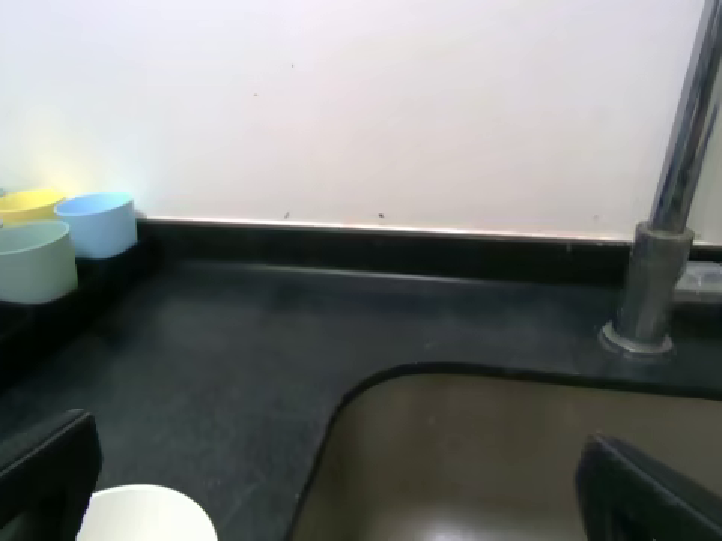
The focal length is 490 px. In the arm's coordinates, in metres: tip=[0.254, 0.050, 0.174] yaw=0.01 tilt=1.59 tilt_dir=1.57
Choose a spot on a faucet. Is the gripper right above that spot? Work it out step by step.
Faucet: pixel (635, 335)
Where the gripper would land: below the picture
Error right in the picture ≈ 0.223 m
Error up in the picture ≈ 0.258 m
Picture right, in the arm's axes = (cos(yaw), sin(yaw)) = (cos(0.01), sin(0.01)) = (1.000, 0.010)
Picture up, in the arm's axes = (-sin(yaw), cos(yaw)) = (-0.010, 1.000)
Move = error right * picture right + error up * picture up = 0.223 * (1.000, 0.010) + 0.258 * (-0.010, 1.000) = (0.220, 0.260) m
Goal = tip + move = (0.254, 0.050) + (0.220, 0.260) = (0.474, 0.310) m
Length of the move = sqrt(0.220^2 + 0.260^2) = 0.341 m
Lined up (within 0.02 m)? 0.341 >= 0.02, so no
